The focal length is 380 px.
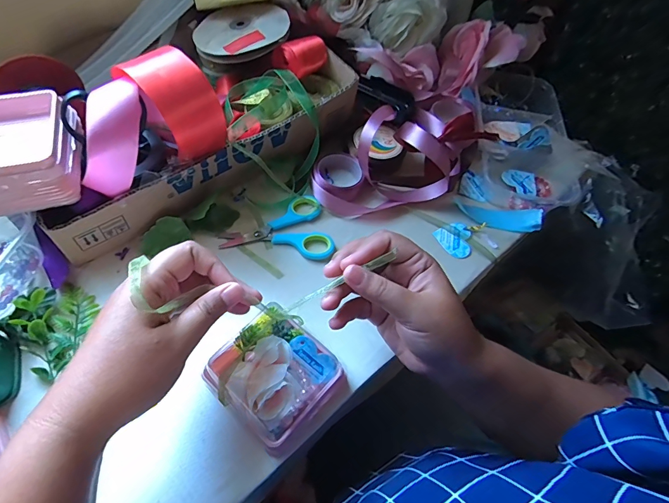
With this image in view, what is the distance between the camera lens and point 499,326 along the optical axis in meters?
0.707

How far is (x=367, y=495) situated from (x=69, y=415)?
21.7cm

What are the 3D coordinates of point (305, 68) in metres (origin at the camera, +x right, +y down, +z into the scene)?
(-0.037, -0.210, 0.439)

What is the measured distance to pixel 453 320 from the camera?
0.281 m

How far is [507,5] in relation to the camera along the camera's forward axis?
0.577 metres

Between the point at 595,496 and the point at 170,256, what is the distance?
278 millimetres

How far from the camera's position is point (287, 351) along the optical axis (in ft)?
0.956

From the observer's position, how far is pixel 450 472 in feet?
0.923

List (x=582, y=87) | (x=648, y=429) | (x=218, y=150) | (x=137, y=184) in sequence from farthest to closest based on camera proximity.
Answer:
(x=582, y=87)
(x=218, y=150)
(x=137, y=184)
(x=648, y=429)

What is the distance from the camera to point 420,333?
10.63 inches

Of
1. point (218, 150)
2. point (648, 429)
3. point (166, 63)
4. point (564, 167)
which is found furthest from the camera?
point (564, 167)

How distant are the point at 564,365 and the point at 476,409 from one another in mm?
468

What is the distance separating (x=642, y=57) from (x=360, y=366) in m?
0.931

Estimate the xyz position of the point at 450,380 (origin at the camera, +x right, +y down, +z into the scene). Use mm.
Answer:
(86, 99, 300)

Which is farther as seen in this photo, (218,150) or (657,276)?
(657,276)

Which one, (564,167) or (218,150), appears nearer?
(218,150)

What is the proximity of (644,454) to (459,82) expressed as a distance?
0.462 metres

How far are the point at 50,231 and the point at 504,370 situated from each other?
383mm

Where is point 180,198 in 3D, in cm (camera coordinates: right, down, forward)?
(-15.6, -5.2, 36.5)

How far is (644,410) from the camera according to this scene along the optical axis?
269 mm

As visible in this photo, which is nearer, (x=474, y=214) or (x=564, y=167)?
(x=474, y=214)

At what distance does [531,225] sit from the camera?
1.468 feet

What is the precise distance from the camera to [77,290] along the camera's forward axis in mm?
328
